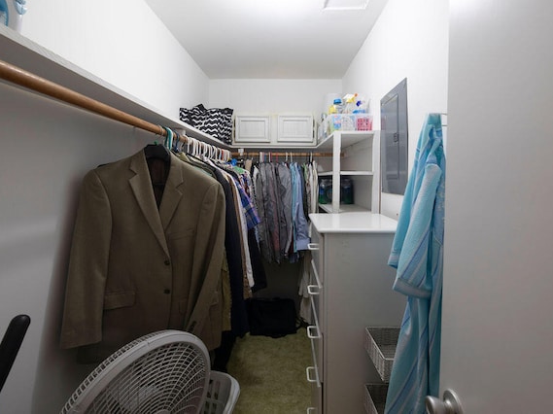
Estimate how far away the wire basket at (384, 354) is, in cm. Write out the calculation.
Edges: (383, 327), (383, 382)
Real size ≈ 23.3 cm
Size in pixels = 382 - 327 = 55 px
Focal length ≈ 280 px
Distance = focal length * real size / size in pixels = 280 * 23.3 / 55 = 118.6 cm
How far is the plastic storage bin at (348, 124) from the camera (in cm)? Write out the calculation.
Edges: (325, 126), (372, 122)
Real size ≈ 34.8 cm
Size in pixels = sqrt((372 - 325)^2 + (126 - 122)^2) = 47 px
Distance = focal length * real size / size in pixels = 280 * 34.8 / 47 = 207.3 cm
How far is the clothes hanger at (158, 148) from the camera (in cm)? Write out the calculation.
Edges: (164, 128), (164, 162)
Real size ≈ 14.9 cm
Size in pixels = 162 - 128 = 34 px
Distance = focal length * real size / size in pixels = 280 * 14.9 / 34 = 122.7 cm
